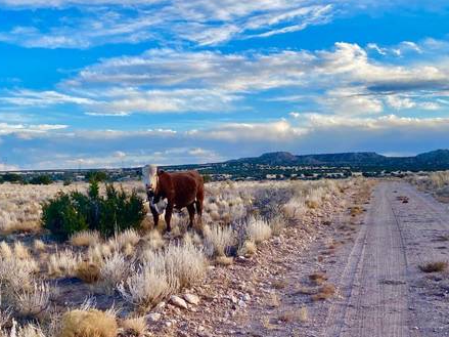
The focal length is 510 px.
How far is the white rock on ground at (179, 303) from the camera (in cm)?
774.6
